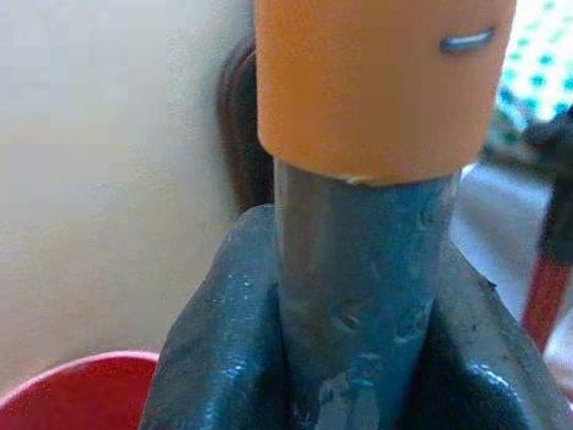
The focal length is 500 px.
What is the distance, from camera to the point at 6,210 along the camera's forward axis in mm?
527

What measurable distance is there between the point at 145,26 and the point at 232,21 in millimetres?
141

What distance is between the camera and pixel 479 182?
1.788ft

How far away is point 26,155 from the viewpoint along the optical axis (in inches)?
20.45

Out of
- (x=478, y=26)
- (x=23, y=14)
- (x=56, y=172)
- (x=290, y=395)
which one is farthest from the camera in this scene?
(x=56, y=172)

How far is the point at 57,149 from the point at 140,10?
0.597ft

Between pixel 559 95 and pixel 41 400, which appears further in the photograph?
pixel 41 400

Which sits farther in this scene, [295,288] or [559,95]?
[559,95]

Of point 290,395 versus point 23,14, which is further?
point 23,14

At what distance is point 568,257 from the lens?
15.21 inches

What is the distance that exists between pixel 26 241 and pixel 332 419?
579 millimetres

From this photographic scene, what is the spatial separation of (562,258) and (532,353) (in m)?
0.38

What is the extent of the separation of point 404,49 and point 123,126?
0.59 metres

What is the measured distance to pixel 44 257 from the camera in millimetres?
587

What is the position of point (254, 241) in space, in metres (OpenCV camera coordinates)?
(-0.004, 0.004, 0.073)

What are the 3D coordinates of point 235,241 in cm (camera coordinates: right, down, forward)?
(-0.7, 0.4, 7.4)

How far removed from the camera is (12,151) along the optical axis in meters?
0.51

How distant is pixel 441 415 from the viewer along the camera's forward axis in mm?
62

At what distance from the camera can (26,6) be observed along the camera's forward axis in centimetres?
45.9

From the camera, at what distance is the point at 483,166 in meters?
0.55

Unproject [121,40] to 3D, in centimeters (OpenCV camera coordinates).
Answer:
(-18.5, -19.6, 54.8)

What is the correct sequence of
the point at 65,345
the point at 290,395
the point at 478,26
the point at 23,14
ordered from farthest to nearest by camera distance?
the point at 65,345
the point at 23,14
the point at 290,395
the point at 478,26
